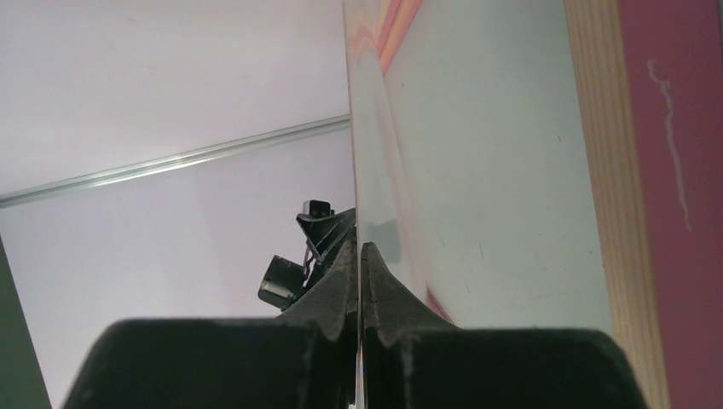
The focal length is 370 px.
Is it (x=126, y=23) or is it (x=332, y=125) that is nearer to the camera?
(x=126, y=23)

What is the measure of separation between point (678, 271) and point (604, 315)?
6.8 centimetres

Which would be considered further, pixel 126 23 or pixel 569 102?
pixel 126 23

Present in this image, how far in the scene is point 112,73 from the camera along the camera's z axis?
15.54 inches

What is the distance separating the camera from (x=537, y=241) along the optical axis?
0.548 feet

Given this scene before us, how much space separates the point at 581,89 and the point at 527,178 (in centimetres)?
8.7

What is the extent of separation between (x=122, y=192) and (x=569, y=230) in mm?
1012

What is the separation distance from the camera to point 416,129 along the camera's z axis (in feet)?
1.152

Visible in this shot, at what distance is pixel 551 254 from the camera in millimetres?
158

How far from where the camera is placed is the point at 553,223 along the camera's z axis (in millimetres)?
150

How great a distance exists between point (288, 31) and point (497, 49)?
0.298 m

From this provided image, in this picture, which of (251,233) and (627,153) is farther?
(251,233)

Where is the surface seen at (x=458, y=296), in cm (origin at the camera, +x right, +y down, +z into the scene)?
(8.6, 8.5, 33.9)

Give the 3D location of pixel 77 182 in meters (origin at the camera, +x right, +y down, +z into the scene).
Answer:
(-0.691, -0.053, 0.874)

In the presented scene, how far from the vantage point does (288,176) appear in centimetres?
92.2

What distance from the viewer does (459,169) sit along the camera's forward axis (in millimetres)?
256

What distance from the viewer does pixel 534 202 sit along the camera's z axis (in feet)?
0.532

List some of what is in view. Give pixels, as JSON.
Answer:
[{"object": "clear sheet", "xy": [477, 152]}]
